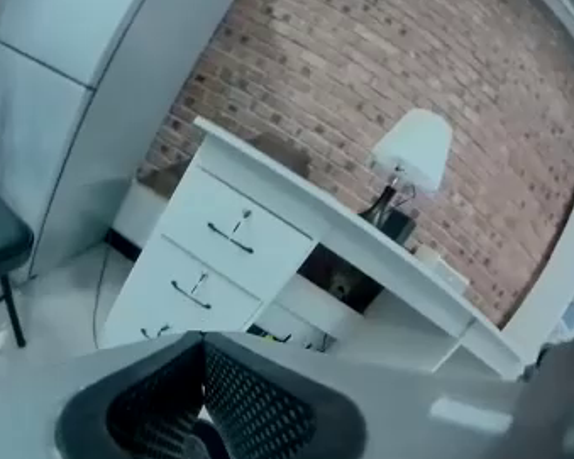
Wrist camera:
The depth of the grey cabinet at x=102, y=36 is 13.7 in.
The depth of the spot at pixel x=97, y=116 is 18.6 in.
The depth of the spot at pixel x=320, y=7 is 35.0 in.
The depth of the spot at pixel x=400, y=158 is 26.1 in.
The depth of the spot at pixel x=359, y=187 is 43.3 in.
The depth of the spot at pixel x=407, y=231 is 38.5 in.
